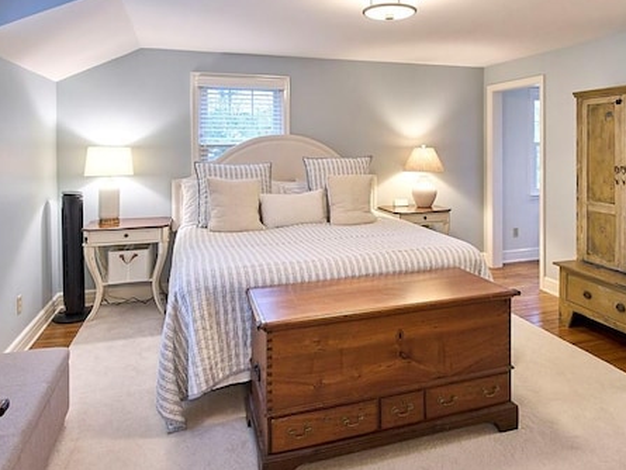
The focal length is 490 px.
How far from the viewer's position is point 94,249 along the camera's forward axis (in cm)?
415

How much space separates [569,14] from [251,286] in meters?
2.78

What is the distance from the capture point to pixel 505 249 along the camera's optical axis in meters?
5.92

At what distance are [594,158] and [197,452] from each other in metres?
3.25

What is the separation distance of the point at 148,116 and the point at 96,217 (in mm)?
1013

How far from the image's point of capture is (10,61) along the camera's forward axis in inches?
131

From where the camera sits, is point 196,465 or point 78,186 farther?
point 78,186

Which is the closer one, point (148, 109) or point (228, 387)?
point (228, 387)

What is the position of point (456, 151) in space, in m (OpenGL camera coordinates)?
(1.62, 0.95, -5.42)

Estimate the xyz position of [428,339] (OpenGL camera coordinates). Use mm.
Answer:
(518, -466, -2192)

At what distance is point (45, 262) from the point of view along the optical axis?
4.30 meters

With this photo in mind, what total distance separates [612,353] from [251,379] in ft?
7.92

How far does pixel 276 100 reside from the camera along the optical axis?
15.9ft

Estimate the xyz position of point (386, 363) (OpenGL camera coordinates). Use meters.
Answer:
(0.32, -0.56, -2.15)

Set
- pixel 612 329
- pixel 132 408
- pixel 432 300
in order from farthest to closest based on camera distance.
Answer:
pixel 612 329, pixel 132 408, pixel 432 300

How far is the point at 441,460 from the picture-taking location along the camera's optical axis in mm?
2147

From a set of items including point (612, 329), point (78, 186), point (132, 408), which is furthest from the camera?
point (78, 186)

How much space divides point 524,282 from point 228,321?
362cm

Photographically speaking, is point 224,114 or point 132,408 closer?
point 132,408

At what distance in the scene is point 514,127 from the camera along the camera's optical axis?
18.9ft

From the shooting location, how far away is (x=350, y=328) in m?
2.10

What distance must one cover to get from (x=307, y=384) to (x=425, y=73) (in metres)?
4.11

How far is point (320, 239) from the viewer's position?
330cm
